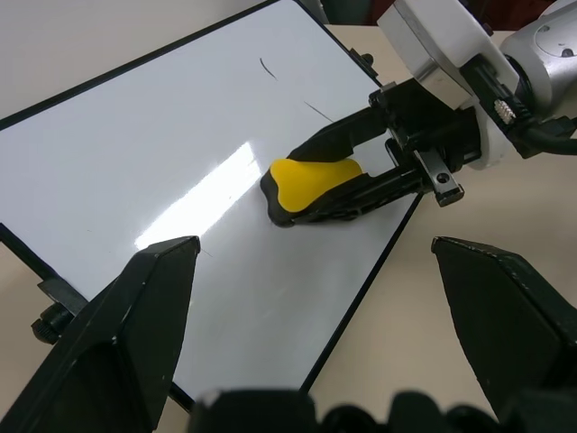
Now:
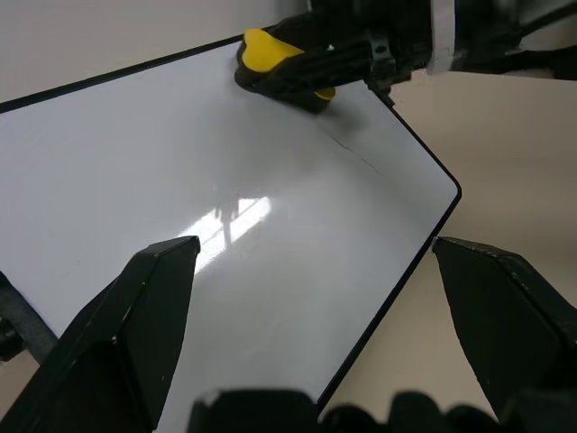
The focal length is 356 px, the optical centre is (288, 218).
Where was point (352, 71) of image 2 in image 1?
moved
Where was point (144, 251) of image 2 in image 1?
on the gripper
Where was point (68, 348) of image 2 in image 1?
on the gripper
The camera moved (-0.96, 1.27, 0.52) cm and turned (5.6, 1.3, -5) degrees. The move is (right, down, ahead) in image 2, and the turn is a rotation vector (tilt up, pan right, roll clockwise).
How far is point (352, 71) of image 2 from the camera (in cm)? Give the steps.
In image 1: it moved, so can't triangulate
Depth by eye: about 21.0 cm
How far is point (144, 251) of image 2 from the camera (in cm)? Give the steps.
In image 1: it moves with the camera, so can't triangulate
Depth by eye: about 8.3 cm
